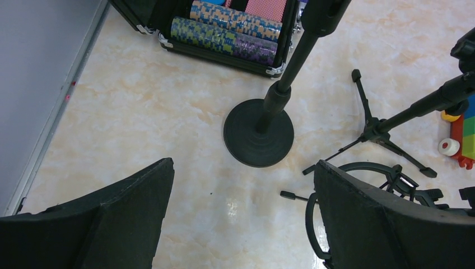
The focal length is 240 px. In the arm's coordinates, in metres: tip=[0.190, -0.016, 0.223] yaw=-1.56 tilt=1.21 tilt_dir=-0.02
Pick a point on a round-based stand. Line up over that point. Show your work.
Round-based stand: at (259, 149)
Spot straight below the gripper: (228, 196)
Error right in the image ≈ 0.044 m
Error up in the image ≈ 0.067 m
Image right, in the arm's axes = (cos(yaw), sin(yaw)) = (cos(-1.56), sin(-1.56)) = (0.011, -1.000)
Image up, in the arm's axes = (-sin(yaw), cos(yaw)) = (1.000, 0.011)
Move = error right * image right + error up * image up = 0.044 * (0.011, -1.000) + 0.067 * (1.000, 0.011) = (0.067, -0.043) m
Target = tip + move = (0.190, -0.016) + (0.067, -0.043) = (0.257, -0.059) m
Length of the move = sqrt(0.067^2 + (-0.043)^2) = 0.080 m
Lined up before moving (within 0.02 m)? 0.080 >= 0.02, so no
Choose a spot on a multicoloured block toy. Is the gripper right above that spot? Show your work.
Multicoloured block toy: at (457, 145)
Spot straight below the gripper: (228, 196)
Error right in the image ≈ 0.361 m
Error up in the image ≈ 0.079 m
Image right, in the arm's axes = (cos(yaw), sin(yaw)) = (cos(-1.56), sin(-1.56)) = (0.011, -1.000)
Image up, in the arm's axes = (-sin(yaw), cos(yaw)) = (1.000, 0.011)
Move = error right * image right + error up * image up = 0.361 * (0.011, -1.000) + 0.079 * (1.000, 0.011) = (0.083, -0.360) m
Target = tip + move = (0.190, -0.016) + (0.083, -0.360) = (0.273, -0.376) m
Length of the move = sqrt(0.083^2 + (-0.360)^2) = 0.369 m
Lined up (within 0.02 m)? 0.369 >= 0.02, so no
